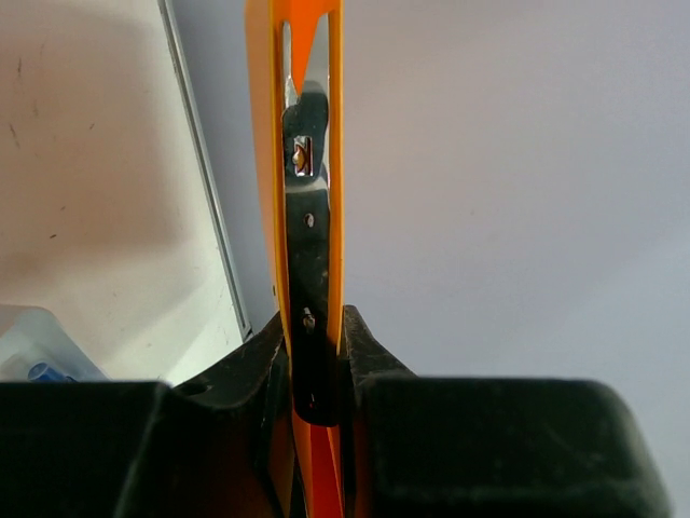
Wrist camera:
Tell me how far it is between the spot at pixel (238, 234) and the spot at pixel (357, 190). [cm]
17.7 centimetres

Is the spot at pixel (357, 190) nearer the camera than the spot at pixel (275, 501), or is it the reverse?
The spot at pixel (275, 501)

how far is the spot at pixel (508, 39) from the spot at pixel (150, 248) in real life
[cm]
39.4 centimetres

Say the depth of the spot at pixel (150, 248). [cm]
39.3 centimetres

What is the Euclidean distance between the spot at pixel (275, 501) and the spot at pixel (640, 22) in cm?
48.0 centimetres

